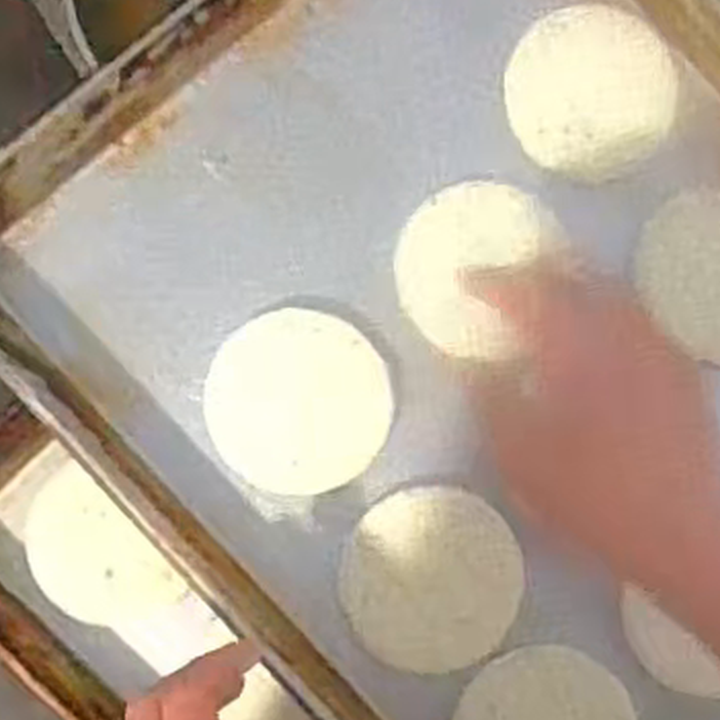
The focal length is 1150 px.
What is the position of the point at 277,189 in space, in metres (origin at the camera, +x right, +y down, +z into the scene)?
(-0.043, -0.091, 0.640)

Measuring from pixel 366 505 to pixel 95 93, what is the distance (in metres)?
0.252

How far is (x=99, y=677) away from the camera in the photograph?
64.0cm

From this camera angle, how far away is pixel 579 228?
63.0 centimetres

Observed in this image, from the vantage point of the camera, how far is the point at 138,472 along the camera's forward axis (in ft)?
2.018

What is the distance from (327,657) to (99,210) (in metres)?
0.263

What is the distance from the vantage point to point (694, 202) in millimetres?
624

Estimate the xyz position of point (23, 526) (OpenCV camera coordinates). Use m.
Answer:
(-0.183, 0.093, 0.658)

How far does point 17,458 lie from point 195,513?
109mm

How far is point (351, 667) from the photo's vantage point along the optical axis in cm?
59.5

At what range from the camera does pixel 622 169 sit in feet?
2.057

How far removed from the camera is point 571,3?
0.634 meters

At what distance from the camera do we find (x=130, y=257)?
636 millimetres

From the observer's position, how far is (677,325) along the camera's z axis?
62.2 cm

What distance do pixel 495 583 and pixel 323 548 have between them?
9.3 centimetres

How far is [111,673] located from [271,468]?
0.150 meters

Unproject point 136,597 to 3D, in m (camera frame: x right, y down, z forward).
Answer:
(-0.121, 0.131, 0.644)

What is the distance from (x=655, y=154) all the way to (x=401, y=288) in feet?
0.521
